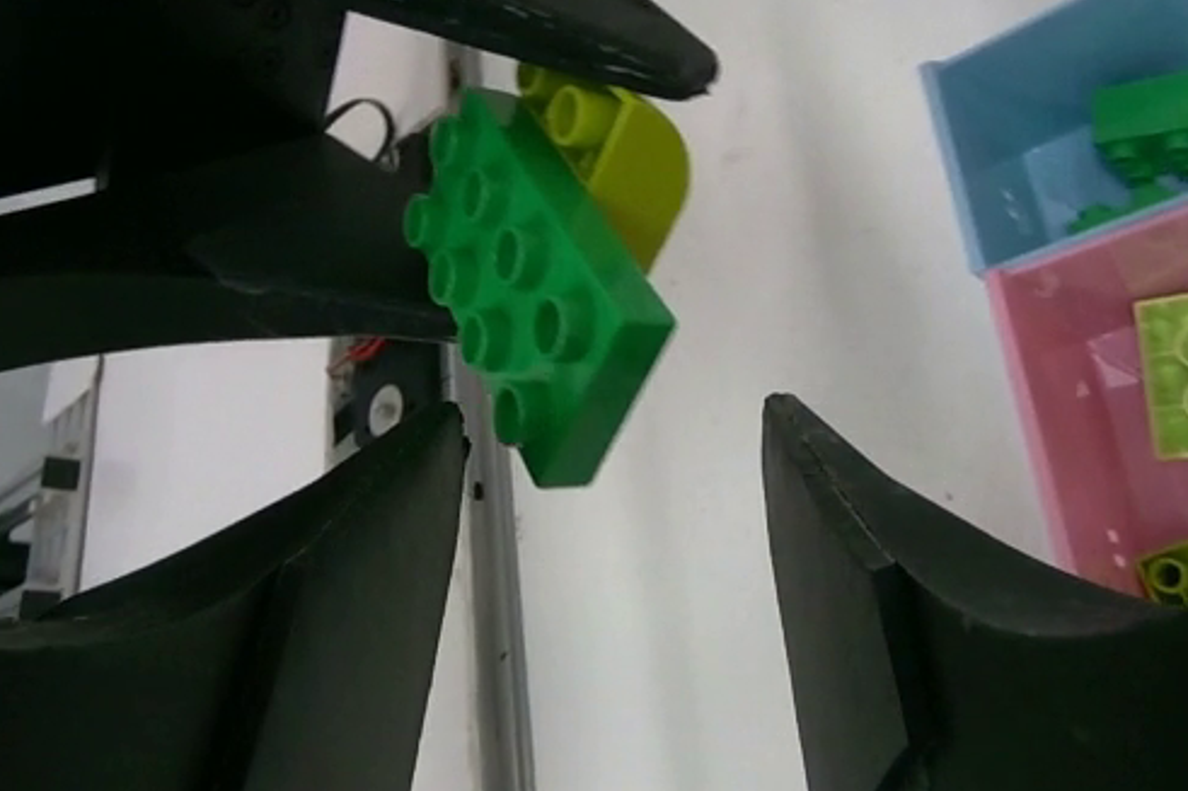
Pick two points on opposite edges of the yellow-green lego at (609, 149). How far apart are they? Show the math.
Actual size ≈ 1.6 cm
Edge pixels: (577, 172), (662, 113)
Apparent size = √((662 - 577)² + (172 - 113)²) = 103 px
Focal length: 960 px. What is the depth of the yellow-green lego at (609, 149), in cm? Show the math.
Depth = focal length · actual size / apparent size = 960 · 1.6 / 103 = 14.9 cm
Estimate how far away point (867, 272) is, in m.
0.38
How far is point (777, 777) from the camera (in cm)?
34.2
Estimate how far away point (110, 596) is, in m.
0.08
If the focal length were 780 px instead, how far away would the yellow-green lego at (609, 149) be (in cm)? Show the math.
Depth = focal length · actual size / apparent size = 780 · 1.6 / 103 = 12.1 cm
